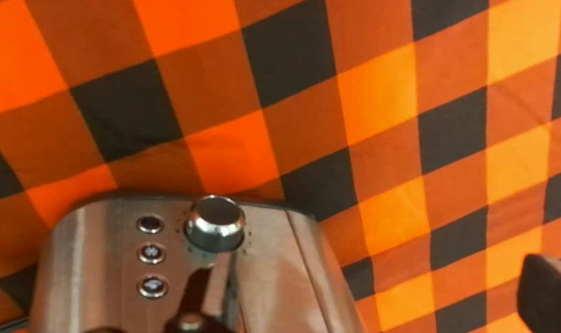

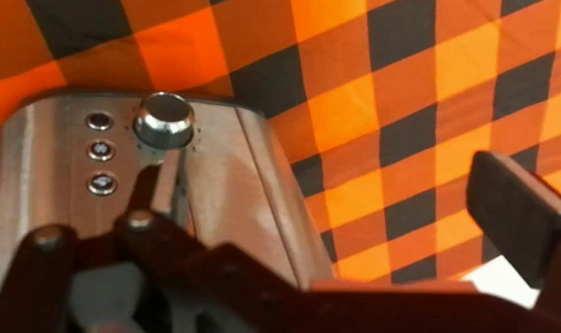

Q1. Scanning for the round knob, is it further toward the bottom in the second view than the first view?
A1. No

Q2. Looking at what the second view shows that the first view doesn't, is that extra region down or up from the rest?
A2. Down

